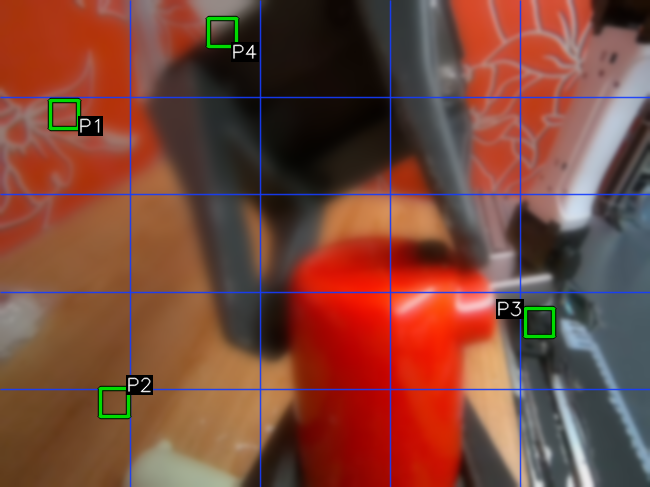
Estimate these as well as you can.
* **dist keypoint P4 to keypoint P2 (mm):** 384
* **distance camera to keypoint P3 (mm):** 403
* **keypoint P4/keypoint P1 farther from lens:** keypoint P1
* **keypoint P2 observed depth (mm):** 372
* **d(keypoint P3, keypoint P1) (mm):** 825
